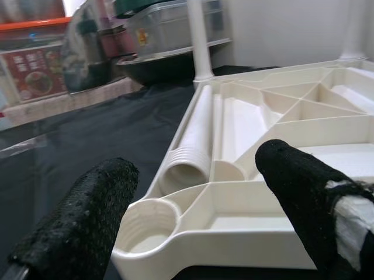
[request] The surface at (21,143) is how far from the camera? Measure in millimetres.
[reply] 466 mm
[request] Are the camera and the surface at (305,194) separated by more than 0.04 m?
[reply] Yes
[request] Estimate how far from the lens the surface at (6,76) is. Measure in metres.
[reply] 0.848 m
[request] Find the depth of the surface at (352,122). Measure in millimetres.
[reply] 225 mm
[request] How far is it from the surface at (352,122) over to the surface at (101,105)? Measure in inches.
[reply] 22.7 in
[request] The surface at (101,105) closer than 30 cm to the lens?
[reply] No
